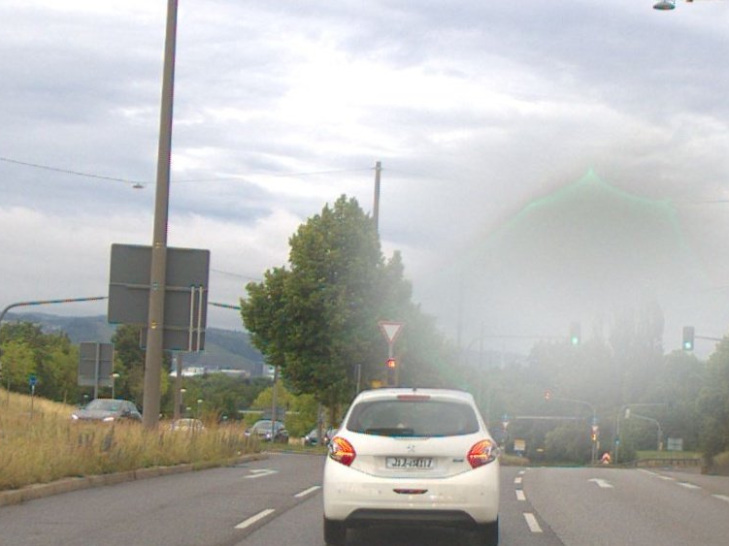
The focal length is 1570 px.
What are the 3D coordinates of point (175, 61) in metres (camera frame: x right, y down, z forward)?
(-4.40, -4.67, 36.93)

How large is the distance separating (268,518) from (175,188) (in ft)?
67.2

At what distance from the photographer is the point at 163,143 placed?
36.8m

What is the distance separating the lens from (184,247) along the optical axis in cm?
3707

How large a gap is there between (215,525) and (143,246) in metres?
21.1

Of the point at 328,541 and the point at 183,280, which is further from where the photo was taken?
the point at 183,280

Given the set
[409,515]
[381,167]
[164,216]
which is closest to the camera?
[409,515]

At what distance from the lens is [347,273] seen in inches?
2464

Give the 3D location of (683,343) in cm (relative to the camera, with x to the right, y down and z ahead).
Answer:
(1406, 299, 6862)

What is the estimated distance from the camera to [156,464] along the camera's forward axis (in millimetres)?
28816

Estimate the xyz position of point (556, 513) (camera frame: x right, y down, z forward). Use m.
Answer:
(2.39, 2.85, 19.32)

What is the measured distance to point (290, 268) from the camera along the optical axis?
63808 mm

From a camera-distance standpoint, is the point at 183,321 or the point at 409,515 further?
the point at 183,321

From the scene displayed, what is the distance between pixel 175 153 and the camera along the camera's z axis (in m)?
36.9

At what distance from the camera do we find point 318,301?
61.9 metres

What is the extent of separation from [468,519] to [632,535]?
3.11 meters

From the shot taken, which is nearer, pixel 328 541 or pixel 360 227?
pixel 328 541

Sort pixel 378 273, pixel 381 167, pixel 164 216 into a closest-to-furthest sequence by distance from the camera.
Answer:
pixel 164 216 < pixel 378 273 < pixel 381 167

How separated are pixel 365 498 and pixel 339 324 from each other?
48.2 metres

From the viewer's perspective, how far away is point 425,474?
1383 centimetres

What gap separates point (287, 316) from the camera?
63.2m

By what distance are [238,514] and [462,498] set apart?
4.89m

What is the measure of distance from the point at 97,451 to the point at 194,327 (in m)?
12.7
